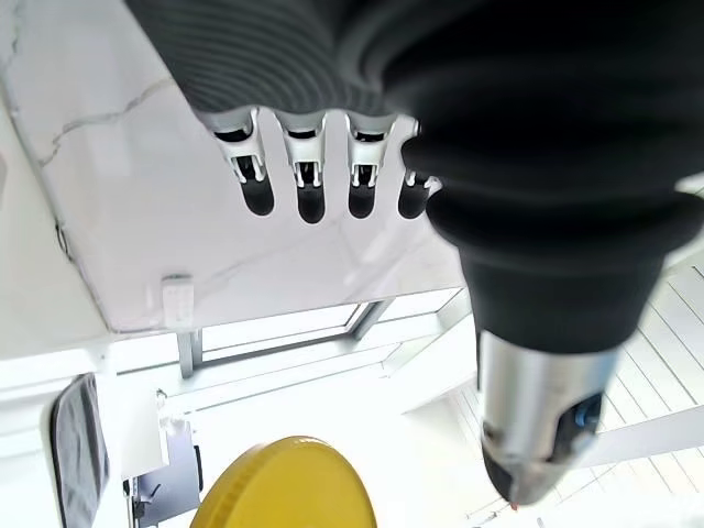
What's nearer the camera in this picture, the spot at pixel (518, 96) or the spot at pixel (80, 429)?
the spot at pixel (518, 96)
camera to the spot at pixel (316, 182) distance pls
17.2 centimeters
Give me the depth of the spot at pixel (315, 179).
17.0 centimeters
Could you estimate how far the spot at pixel (120, 328) is from the camera?
88.5 centimeters
Estimate, in the real 3D scene, the distance from the spot at pixel (75, 407) to the spot at pixel (120, 328).
40.7 centimeters
Estimate the distance between the camera and the spot at pixel (75, 407).
52.7 centimeters
how far away is the spot at pixel (150, 138) from the camera in this shot
52.6 centimeters
